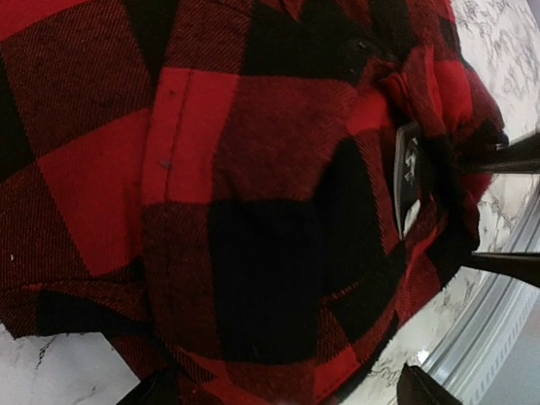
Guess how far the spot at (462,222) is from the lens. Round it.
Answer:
0.14 m
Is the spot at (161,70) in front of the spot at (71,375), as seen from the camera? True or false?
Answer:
true
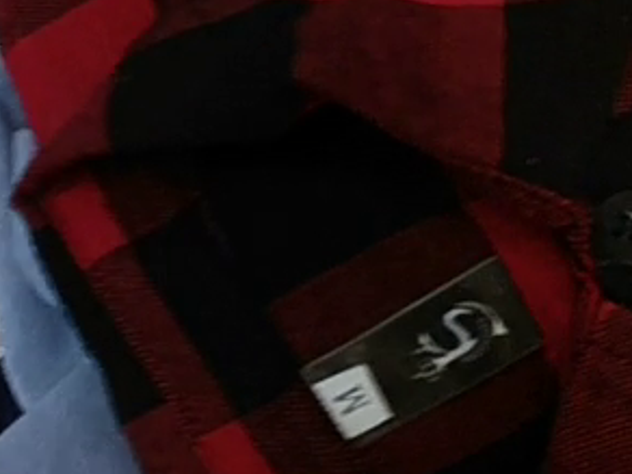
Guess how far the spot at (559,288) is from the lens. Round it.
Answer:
0.12 m
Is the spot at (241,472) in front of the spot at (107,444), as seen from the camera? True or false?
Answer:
true
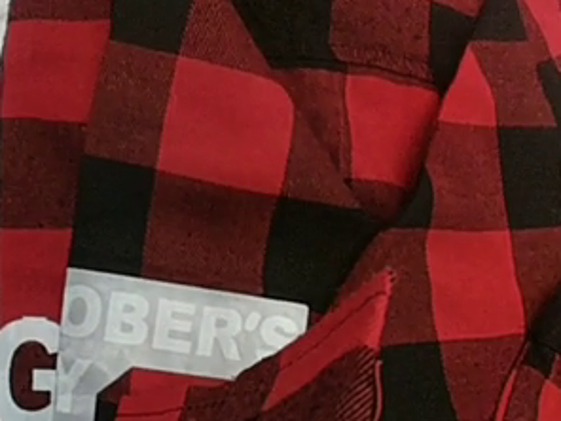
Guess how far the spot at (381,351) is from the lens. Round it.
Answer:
0.19 m
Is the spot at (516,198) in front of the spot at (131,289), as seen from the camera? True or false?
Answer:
false
